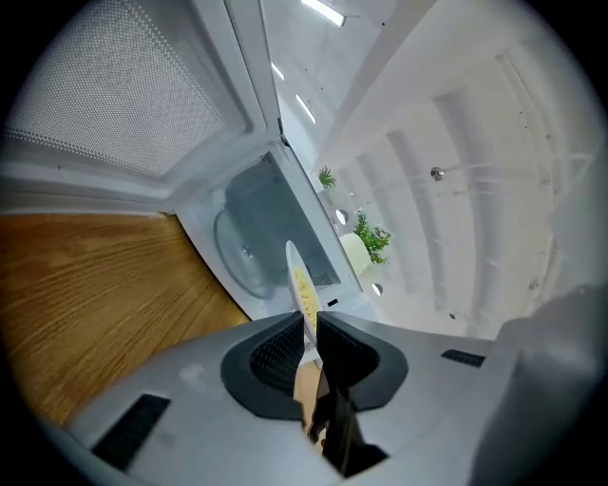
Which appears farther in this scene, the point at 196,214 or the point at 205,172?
the point at 196,214

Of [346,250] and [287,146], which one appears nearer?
[287,146]

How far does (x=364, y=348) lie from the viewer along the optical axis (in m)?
0.062

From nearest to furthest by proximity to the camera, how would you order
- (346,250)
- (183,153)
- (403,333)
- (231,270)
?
(403,333)
(183,153)
(231,270)
(346,250)

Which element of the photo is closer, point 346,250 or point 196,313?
point 196,313

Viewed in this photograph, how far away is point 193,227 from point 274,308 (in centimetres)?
23.7

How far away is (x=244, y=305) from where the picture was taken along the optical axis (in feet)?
0.932

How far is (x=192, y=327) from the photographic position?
6.53 inches

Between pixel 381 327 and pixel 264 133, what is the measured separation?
0.796ft

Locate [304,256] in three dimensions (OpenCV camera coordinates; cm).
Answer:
(-0.3, 2.6, 27.5)

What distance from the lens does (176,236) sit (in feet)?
0.733

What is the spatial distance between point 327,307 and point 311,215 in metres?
0.186

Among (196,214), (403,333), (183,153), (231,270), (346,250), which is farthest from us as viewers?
(346,250)

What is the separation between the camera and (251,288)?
297mm

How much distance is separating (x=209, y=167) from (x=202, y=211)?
101mm

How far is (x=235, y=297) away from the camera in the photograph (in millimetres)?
280

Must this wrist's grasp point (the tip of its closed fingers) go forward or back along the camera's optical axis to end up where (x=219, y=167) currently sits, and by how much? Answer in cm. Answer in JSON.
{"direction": "forward", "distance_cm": 7.5}

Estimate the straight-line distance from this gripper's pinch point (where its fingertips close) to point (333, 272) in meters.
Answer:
0.168

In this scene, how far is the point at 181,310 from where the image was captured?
0.166 meters

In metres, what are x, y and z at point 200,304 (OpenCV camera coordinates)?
(-0.184, 0.107, 0.208)

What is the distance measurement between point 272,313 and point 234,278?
4.52 inches

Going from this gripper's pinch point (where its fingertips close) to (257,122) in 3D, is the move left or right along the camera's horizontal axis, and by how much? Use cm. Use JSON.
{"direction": "left", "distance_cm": 6.7}

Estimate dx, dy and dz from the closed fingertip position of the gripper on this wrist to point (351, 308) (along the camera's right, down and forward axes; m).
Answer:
(0.081, 0.075, 0.150)

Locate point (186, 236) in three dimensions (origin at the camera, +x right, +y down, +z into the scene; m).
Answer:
(-0.251, -0.014, 0.252)

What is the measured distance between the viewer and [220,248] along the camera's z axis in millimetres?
258

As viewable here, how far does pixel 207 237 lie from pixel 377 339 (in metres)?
0.293

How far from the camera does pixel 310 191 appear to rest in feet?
0.731
